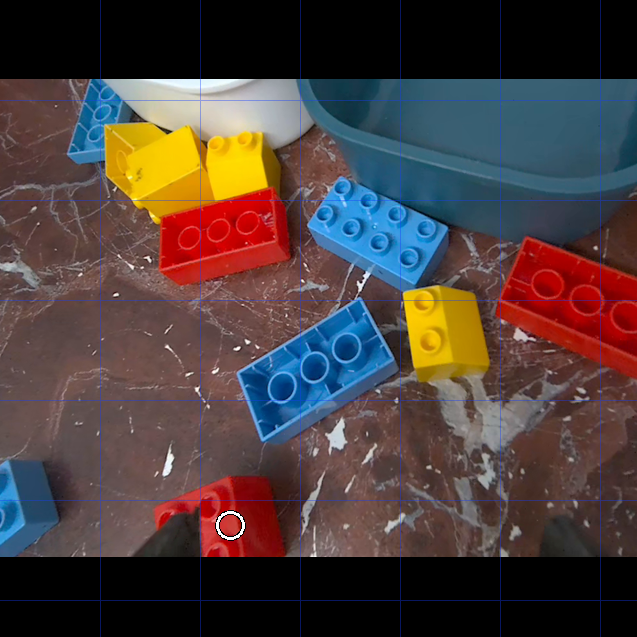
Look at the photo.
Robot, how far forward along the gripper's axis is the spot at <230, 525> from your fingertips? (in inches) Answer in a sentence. The approach-axis offset between the TCP and the spot at <230, 525> is 1.6 inches.
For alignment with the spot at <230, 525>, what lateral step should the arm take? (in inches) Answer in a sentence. The TCP must translate sideways to align with the spot at <230, 525>, by 1.9 inches to the left.
